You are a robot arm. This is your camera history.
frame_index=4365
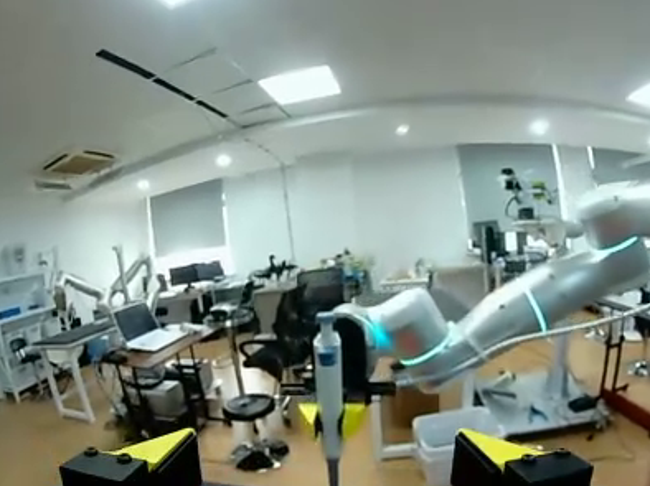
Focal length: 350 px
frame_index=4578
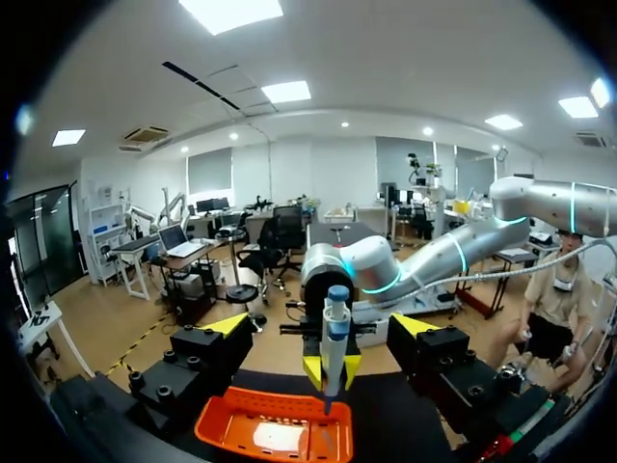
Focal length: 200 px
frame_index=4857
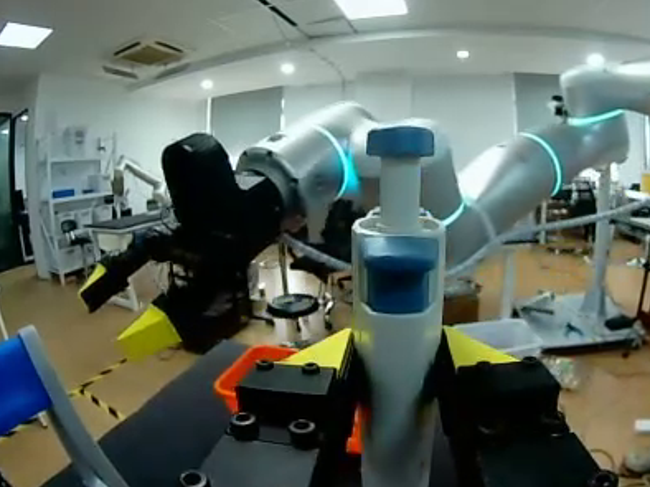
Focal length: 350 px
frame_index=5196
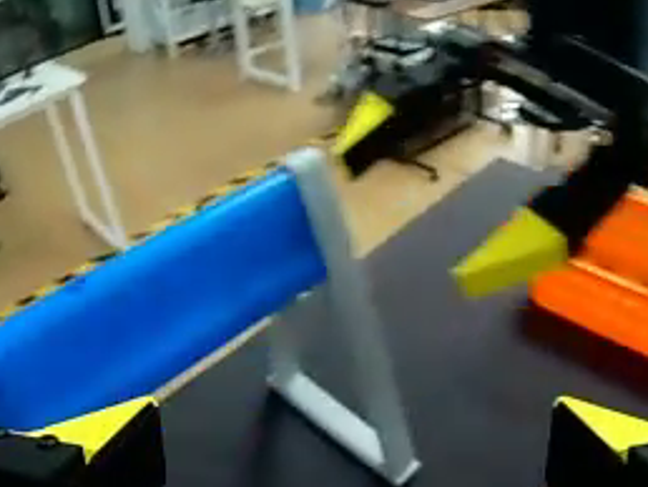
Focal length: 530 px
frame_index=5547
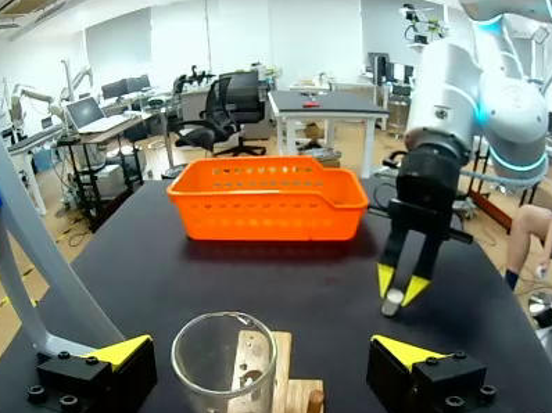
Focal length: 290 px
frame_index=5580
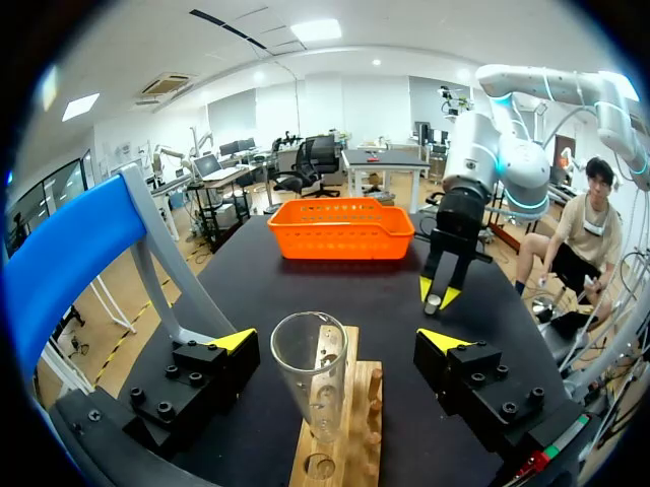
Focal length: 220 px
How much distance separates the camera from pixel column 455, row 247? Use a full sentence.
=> The range from the camera to pixel column 455, row 247 is 0.29 metres.
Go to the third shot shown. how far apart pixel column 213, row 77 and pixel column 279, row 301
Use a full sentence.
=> Pixel column 279, row 301 lies at a distance from pixel column 213, row 77 of about 3.90 metres.
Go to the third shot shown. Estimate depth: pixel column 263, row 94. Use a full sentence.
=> Seen from the camera, pixel column 263, row 94 lies at a depth of 5.59 metres.
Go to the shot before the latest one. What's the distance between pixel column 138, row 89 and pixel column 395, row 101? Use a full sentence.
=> As the crow flies, pixel column 138, row 89 to pixel column 395, row 101 is 4.52 metres.
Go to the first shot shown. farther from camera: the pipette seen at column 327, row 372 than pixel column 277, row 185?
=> no
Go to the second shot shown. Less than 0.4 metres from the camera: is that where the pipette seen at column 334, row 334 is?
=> yes
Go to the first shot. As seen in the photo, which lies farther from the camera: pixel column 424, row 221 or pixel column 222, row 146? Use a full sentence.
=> Measured from the camera, the farther of pixel column 424, row 221 and pixel column 222, row 146 is pixel column 424, row 221.
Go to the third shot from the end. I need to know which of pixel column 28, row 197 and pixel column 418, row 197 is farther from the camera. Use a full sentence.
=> Out of pixel column 28, row 197 and pixel column 418, row 197, the one further from the camera is pixel column 28, row 197.
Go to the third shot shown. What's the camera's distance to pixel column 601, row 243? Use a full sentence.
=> Seen from the camera, pixel column 601, row 243 lies at a depth of 1.72 metres.
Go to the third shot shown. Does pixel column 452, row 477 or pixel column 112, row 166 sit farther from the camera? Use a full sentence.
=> Of the pair pixel column 452, row 477 and pixel column 112, row 166, the one farther out is pixel column 112, row 166.
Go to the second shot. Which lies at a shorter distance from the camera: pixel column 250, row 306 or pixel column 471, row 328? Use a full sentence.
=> Of pixel column 250, row 306 and pixel column 471, row 328, nearest the camera position is pixel column 471, row 328.
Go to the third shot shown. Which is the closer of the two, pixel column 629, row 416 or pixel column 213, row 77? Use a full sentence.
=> Comparing pixel column 629, row 416 with pixel column 213, row 77, the nearer to the camera is pixel column 629, row 416.
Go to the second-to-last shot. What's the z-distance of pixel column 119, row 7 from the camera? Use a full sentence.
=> Measured from the camera, pixel column 119, row 7 is 3.73 metres away.
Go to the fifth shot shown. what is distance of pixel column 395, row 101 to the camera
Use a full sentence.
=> Relative to the camera, pixel column 395, row 101 sits at a depth of 4.04 metres.
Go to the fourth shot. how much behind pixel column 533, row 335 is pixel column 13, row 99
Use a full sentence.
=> Pixel column 13, row 99 is more remote from the camera than pixel column 533, row 335 by 0.96 metres.
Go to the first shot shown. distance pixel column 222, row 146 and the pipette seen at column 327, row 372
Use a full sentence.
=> The distance from pixel column 222, row 146 to the pipette seen at column 327, row 372 is 4.01 metres.
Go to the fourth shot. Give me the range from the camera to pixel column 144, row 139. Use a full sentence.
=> The image puts pixel column 144, row 139 at a depth of 2.88 metres.
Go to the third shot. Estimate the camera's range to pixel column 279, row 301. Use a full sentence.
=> The camera sees pixel column 279, row 301 at a depth of 2.14 metres.
